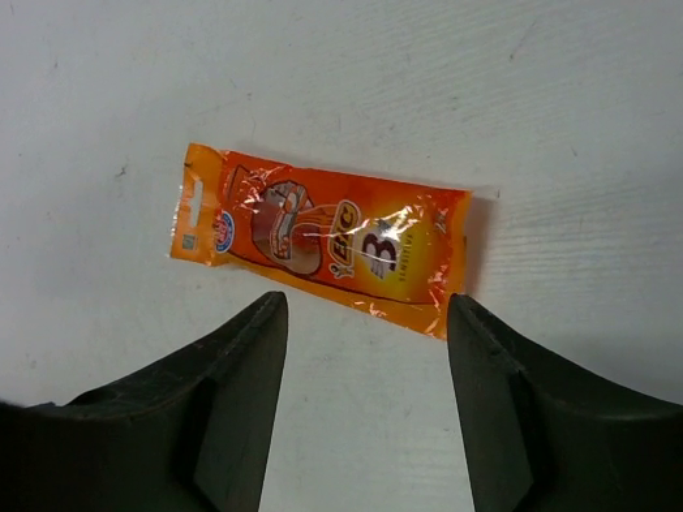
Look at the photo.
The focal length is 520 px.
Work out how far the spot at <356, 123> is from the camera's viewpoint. around 28.9 cm
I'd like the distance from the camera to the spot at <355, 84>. around 29.2 cm
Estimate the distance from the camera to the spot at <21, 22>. around 53.7 cm
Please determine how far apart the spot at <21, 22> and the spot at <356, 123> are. around 45.5 cm
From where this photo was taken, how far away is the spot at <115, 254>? around 40.3 cm
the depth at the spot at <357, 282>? around 26.0 cm
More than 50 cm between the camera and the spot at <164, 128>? nope
